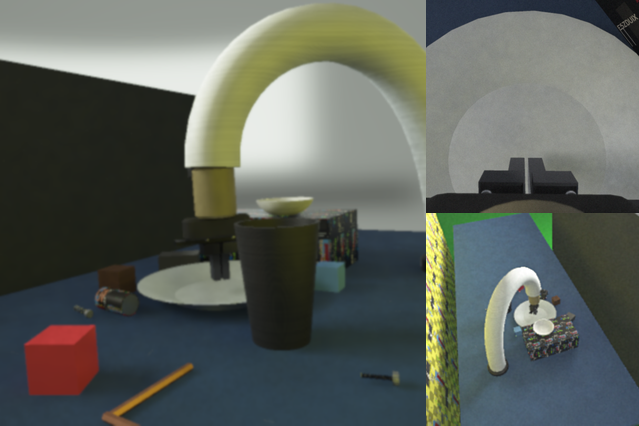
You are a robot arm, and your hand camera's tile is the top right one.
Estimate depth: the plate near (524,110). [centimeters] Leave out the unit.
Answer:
14.4
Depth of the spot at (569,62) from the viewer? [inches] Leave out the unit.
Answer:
5.4
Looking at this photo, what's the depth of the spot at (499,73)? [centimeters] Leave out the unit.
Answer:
13.8
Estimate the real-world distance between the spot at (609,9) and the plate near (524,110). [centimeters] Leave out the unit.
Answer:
9.6
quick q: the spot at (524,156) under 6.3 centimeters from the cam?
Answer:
No.
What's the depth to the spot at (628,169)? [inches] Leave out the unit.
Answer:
5.8
